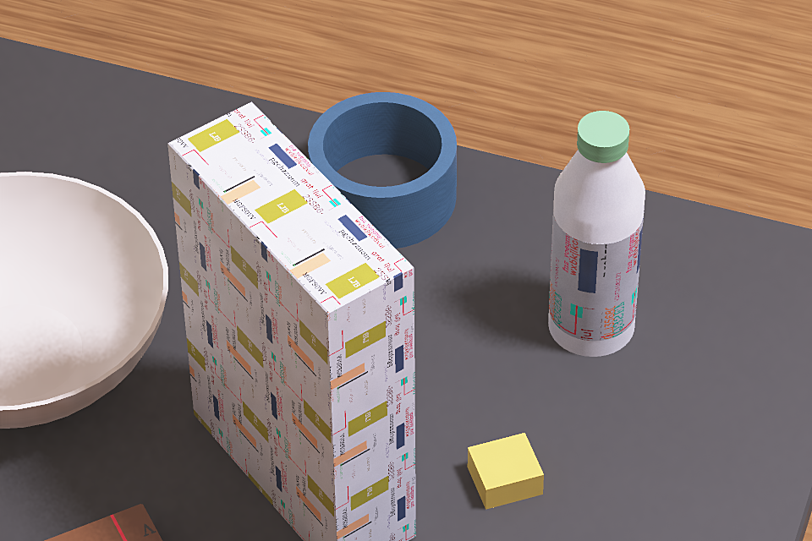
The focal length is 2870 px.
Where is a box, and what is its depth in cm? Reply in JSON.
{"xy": [296, 331], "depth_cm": 153.7}
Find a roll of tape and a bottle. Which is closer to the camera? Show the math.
Roll of tape: at (396, 136), depth ≈ 188.0 cm
Bottle: at (596, 241), depth ≈ 169.7 cm
Compare the depths: 169.7 < 188.0
Closer: bottle
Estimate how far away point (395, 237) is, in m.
1.83
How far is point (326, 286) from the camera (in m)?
1.50
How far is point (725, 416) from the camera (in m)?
1.74
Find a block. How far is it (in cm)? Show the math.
Location: (505, 471)
Edge pixels: (473, 479), (537, 462)
Apparent size = √((537 − 473)² + (479 − 462)²) = 66 px
True size ≈ 3.9 cm
Distance = focal length × true size ÷ apparent size = 2870 × 3.9 ÷ 66 = 169.6 cm
